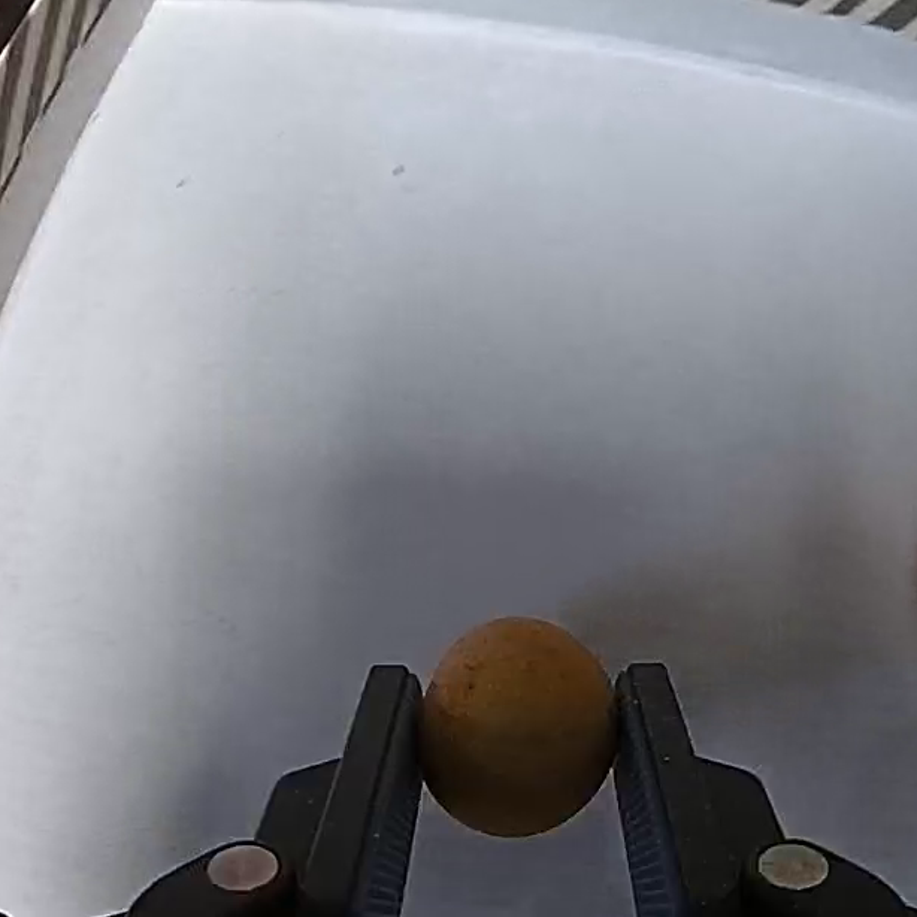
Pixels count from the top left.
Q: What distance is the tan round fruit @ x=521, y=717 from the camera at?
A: Measured from the camera, the tan round fruit @ x=521, y=717 is 108 millimetres away.
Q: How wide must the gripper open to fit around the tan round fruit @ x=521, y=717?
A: To grasp the tan round fruit @ x=521, y=717, the gripper must open about 24 millimetres.
